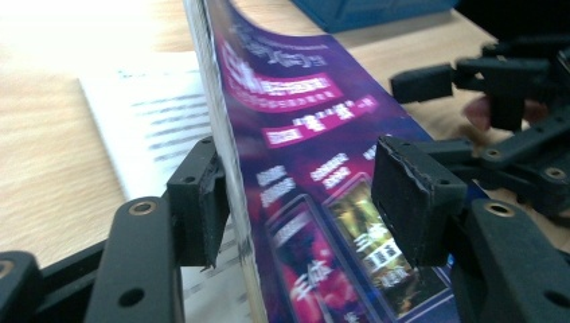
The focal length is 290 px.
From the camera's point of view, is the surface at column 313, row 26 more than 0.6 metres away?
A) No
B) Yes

A)

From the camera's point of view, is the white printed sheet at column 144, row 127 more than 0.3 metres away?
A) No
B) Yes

A)

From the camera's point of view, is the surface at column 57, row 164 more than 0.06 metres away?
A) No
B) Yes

B)

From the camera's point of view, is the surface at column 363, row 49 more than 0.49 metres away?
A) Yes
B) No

B)

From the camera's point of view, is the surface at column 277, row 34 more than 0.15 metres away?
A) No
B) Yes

B)

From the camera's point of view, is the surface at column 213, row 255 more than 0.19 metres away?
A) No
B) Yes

A)

